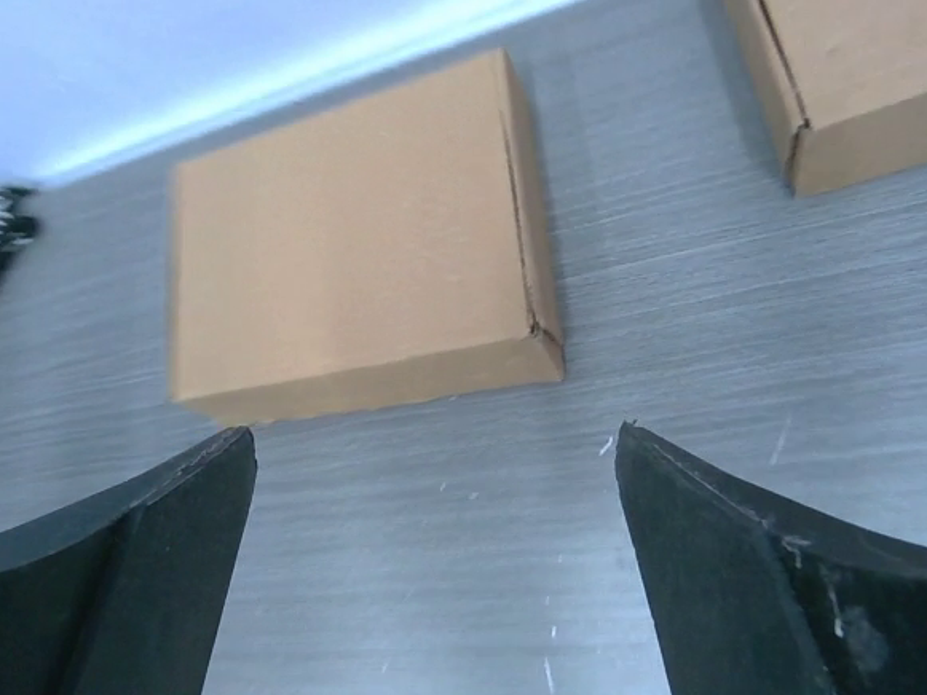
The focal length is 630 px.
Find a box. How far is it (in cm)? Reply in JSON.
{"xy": [359, 267], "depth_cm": 38.7}
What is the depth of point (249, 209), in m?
0.43
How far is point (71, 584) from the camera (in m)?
0.08
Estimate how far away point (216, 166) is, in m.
0.45
